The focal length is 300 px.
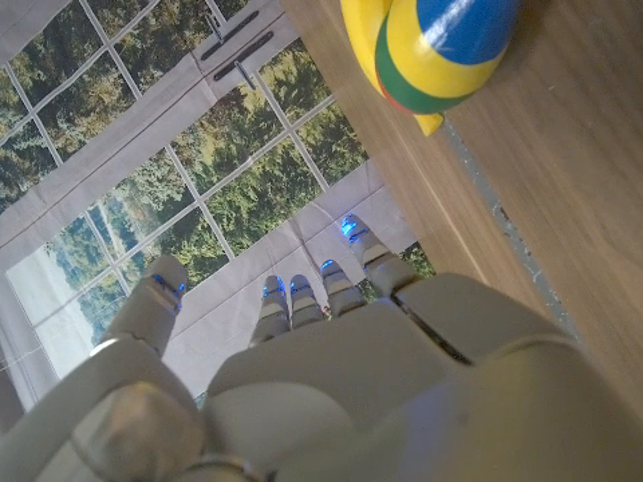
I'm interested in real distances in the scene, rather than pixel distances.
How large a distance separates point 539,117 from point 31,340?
2.614ft

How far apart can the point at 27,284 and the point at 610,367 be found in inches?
32.55

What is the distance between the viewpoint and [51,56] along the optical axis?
55.4 cm

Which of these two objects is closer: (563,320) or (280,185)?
(563,320)

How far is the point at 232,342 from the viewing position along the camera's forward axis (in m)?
0.513

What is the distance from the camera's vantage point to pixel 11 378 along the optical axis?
0.527 metres

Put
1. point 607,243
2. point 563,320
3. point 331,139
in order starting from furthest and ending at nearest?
point 331,139
point 563,320
point 607,243

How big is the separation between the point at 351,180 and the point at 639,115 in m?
0.404

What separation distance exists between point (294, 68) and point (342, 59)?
0.170 m

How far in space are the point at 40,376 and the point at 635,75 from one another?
0.818 m

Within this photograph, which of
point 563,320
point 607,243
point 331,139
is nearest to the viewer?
point 607,243

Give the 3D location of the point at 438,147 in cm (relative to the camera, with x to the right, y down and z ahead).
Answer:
(10.3, -7.6, 27.8)

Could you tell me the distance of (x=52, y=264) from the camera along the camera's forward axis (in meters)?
0.534

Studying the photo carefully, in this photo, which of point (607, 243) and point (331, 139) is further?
point (331, 139)

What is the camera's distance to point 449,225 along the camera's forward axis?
0.347m

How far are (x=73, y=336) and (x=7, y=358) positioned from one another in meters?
0.147

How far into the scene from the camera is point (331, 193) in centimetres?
51.7

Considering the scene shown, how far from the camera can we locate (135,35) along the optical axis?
1.784 ft

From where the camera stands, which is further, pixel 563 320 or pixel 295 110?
pixel 295 110

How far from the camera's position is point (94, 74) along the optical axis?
21.57 inches

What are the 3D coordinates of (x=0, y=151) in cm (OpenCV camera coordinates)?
(-64.7, -16.5, 55.4)

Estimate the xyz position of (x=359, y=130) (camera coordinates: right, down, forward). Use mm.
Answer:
(58, -161, 486)

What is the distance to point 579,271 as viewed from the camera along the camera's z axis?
0.638 feet
